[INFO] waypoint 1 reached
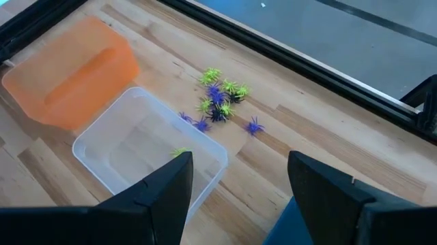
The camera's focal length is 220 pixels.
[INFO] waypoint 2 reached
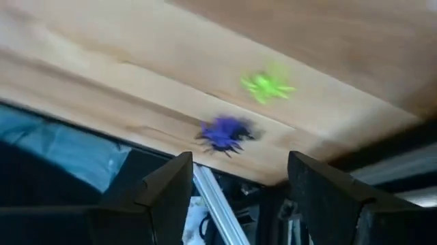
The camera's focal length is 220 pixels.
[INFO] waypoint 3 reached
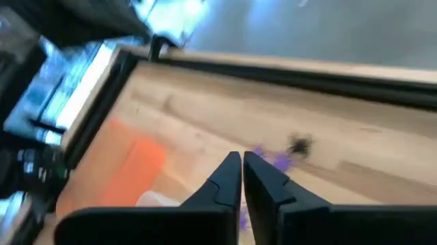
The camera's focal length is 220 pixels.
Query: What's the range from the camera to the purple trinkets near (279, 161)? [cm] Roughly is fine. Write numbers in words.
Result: Twenty-seven centimetres.
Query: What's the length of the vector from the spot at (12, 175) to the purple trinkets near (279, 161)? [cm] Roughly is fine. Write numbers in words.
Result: Fifty-three centimetres.
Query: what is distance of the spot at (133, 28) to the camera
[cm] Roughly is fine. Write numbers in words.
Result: Eighteen centimetres.
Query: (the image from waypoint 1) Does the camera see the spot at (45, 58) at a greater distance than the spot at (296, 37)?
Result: No.
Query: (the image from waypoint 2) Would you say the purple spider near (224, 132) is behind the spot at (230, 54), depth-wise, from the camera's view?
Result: Yes.
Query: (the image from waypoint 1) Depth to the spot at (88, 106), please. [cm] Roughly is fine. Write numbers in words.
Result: Thirty-seven centimetres.
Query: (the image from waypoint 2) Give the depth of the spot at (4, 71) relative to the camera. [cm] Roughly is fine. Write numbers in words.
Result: Eighteen centimetres.
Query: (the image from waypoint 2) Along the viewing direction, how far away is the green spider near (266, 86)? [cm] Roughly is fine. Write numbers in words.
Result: Thirteen centimetres.
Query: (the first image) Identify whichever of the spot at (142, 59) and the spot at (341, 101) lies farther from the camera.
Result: The spot at (142, 59).
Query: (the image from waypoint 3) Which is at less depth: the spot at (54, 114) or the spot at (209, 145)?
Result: The spot at (209, 145).
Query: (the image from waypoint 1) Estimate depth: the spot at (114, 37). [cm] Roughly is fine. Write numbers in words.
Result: Thirty-eight centimetres.
